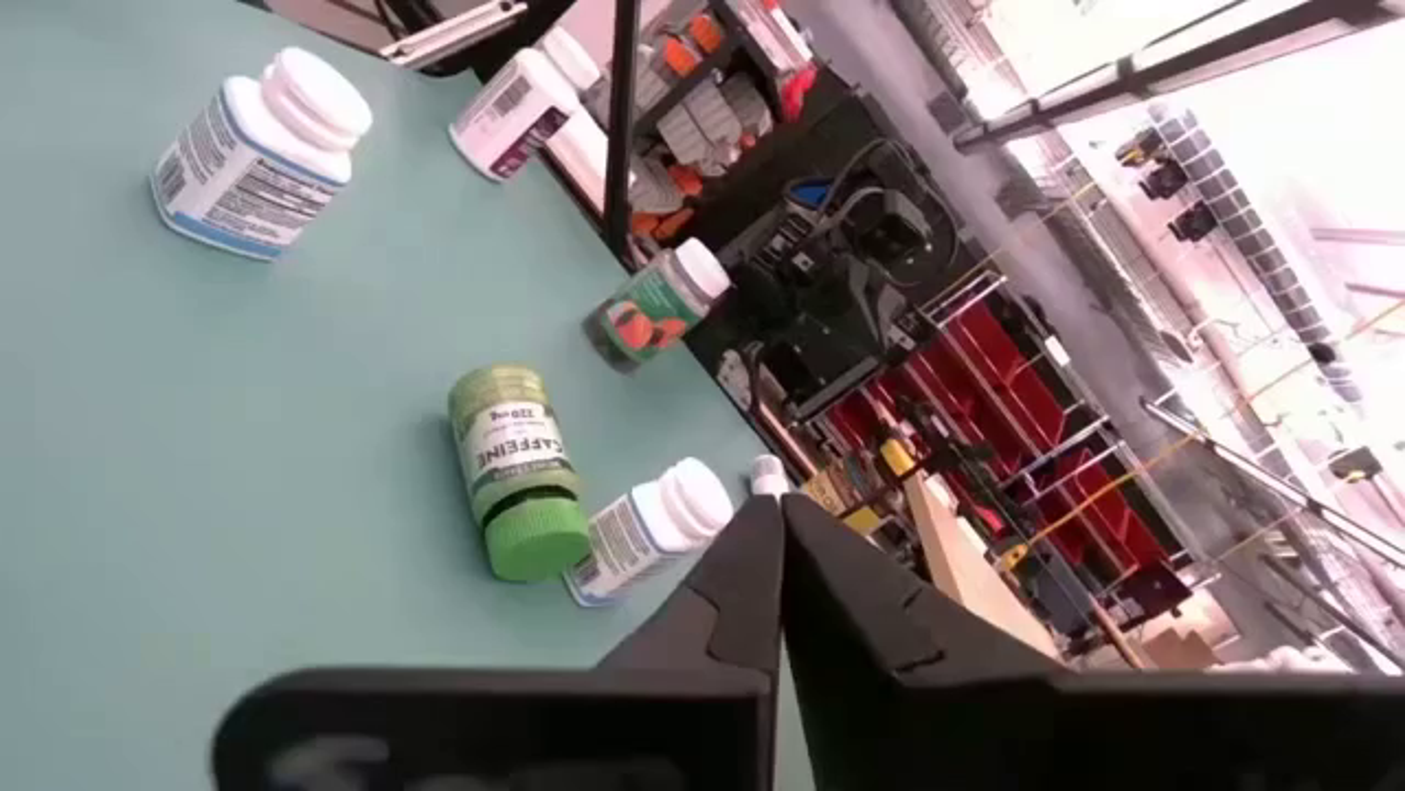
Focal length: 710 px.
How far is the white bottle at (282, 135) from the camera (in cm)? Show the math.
Physical size ≈ 8.9 cm
Endpoints: (196, 238), (335, 73)
Size in pixels = √((335 - 196)² + (238 - 73)²) = 216 px
Distance = focal length · physical size / size in pixels = 710 · 8.9 / 216 = 29.3 cm
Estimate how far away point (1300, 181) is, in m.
3.360
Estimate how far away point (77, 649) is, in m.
0.178
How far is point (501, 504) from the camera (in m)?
0.311
